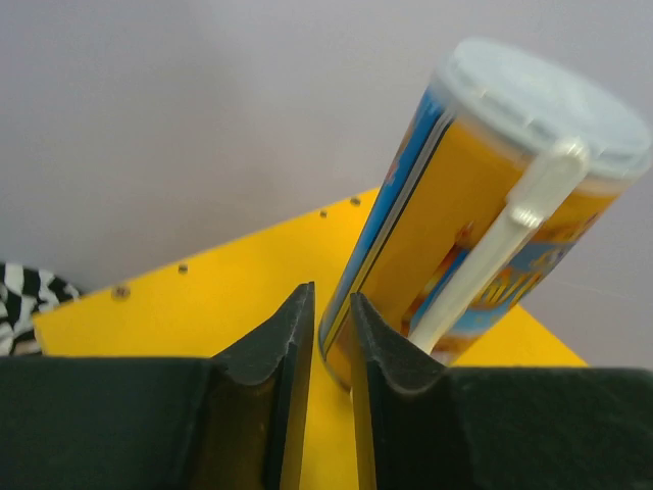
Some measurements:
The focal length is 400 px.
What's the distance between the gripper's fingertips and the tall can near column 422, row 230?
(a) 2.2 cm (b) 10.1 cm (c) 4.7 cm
(c)
